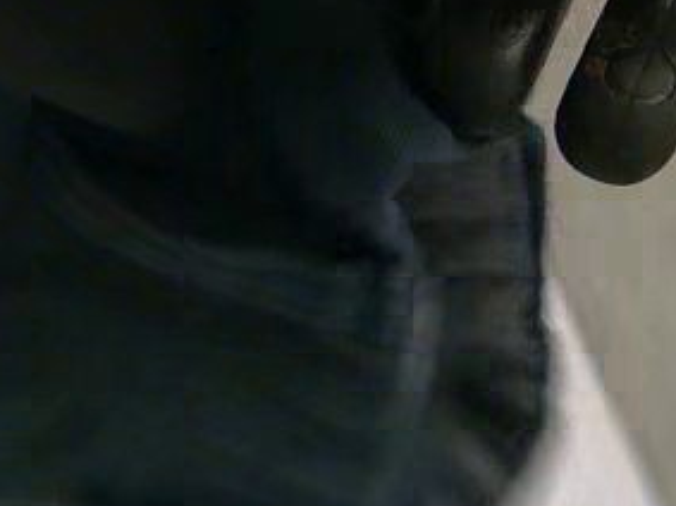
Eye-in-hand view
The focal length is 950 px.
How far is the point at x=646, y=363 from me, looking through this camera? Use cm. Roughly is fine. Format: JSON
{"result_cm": 67}
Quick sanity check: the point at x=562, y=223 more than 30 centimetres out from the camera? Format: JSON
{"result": true}
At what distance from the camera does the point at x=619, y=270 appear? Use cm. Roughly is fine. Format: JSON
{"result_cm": 67}
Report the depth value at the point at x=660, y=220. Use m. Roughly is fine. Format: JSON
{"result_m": 0.65}
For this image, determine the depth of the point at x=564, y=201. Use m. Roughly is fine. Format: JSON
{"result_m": 0.69}
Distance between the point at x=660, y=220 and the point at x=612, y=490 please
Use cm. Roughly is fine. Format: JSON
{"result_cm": 18}
